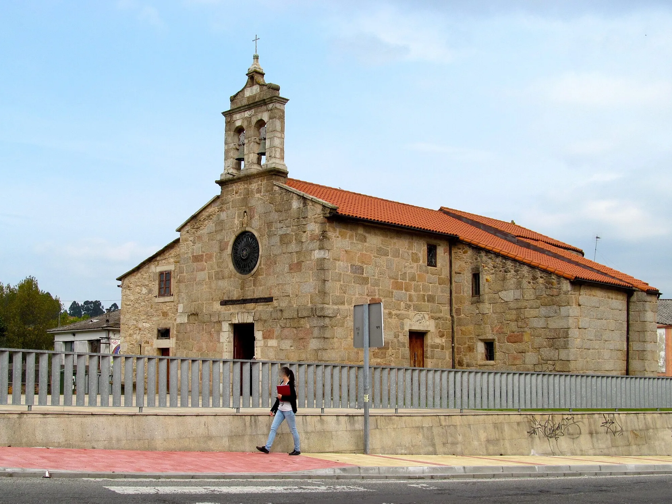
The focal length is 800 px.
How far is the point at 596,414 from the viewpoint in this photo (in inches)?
765

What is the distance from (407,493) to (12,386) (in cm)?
590

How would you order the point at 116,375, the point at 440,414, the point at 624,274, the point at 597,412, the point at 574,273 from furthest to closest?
the point at 624,274, the point at 574,273, the point at 597,412, the point at 440,414, the point at 116,375

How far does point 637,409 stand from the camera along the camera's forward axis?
844 inches

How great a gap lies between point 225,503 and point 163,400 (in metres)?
5.19

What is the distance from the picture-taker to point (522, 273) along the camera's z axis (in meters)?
24.4

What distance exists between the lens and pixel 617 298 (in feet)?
83.8

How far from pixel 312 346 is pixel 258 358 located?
2089 mm

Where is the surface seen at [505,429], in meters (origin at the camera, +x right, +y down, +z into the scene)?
(3.70, 3.87, 17.39)

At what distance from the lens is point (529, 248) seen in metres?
28.2

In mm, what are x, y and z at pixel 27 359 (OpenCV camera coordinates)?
(-4523, 1569, 11680)

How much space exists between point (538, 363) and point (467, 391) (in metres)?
6.67

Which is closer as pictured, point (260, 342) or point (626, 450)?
point (626, 450)

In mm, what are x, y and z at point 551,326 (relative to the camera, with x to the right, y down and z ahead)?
(6328, 2199, 23522)

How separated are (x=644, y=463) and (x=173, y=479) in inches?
394

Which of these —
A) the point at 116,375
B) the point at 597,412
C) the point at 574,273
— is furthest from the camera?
the point at 574,273

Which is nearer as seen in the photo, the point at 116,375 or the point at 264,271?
the point at 116,375

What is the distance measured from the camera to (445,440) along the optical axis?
633 inches

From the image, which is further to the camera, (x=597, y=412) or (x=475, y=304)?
(x=475, y=304)

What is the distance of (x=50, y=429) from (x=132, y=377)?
1.67 metres

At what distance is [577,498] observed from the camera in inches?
402

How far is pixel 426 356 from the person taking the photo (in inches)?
997

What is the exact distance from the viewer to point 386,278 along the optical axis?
79.0ft
